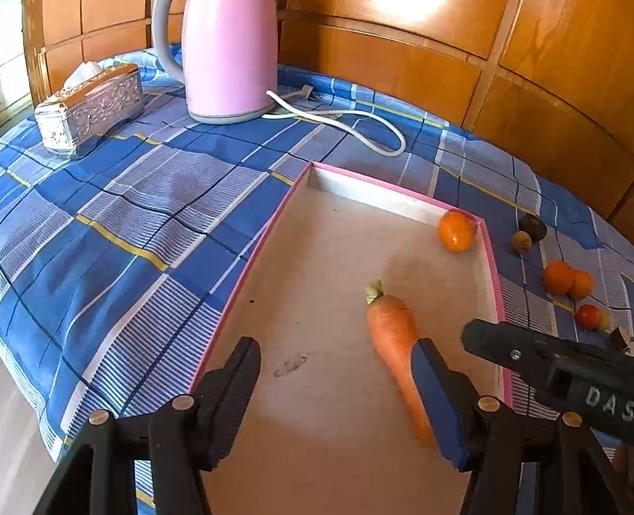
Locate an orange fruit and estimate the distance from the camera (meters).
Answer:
[456,231], 0.265 meters

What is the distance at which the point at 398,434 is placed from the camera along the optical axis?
0.530 ft

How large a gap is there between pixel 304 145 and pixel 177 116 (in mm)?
226

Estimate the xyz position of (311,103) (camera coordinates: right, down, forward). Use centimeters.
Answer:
(-1.2, -26.7, 48.0)

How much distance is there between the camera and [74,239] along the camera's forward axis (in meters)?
0.232

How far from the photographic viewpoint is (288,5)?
0.416 metres

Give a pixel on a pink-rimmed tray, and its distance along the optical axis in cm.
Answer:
(320, 297), 22.3 cm

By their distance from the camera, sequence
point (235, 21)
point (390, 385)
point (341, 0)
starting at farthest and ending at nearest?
point (341, 0) > point (235, 21) > point (390, 385)

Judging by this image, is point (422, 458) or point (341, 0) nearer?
point (422, 458)

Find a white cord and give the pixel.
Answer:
[359, 135]

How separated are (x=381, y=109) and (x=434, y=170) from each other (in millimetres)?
194

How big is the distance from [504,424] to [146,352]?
0.668ft

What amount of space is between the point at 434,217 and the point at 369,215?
67 mm

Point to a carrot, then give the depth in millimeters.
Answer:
(399, 348), 181 millimeters

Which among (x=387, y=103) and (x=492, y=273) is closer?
(x=492, y=273)

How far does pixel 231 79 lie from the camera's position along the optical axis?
0.356 meters

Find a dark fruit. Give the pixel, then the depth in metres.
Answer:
(532, 227), 0.316 metres

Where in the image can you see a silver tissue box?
(90,108)

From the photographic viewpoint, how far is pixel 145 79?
0.574 metres

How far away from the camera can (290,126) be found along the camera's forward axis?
40.7 cm

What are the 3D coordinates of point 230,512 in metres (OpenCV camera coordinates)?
(-0.050, 0.138, 0.117)

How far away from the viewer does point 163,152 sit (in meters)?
0.339

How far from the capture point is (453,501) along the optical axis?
130mm
